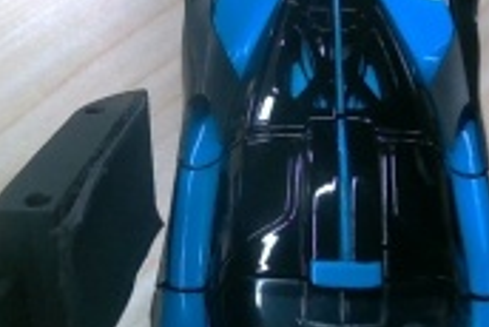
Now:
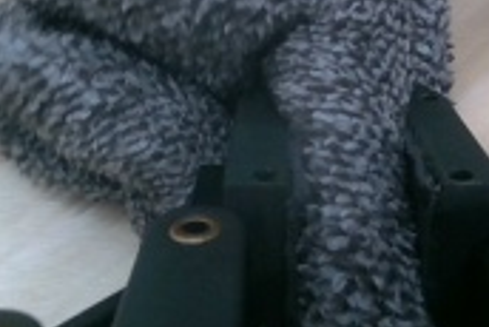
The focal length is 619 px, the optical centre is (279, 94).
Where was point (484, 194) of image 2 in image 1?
on the gripper
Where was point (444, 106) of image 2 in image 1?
on the gripper
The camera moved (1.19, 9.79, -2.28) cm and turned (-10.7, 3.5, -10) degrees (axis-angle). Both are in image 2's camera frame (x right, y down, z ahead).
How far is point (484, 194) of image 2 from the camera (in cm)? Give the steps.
Match in image 1: it moves with the camera, so can't triangulate
Depth ≈ 7.2 cm
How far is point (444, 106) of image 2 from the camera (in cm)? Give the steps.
Match in image 1: it moves with the camera, so can't triangulate
Depth ≈ 9.2 cm
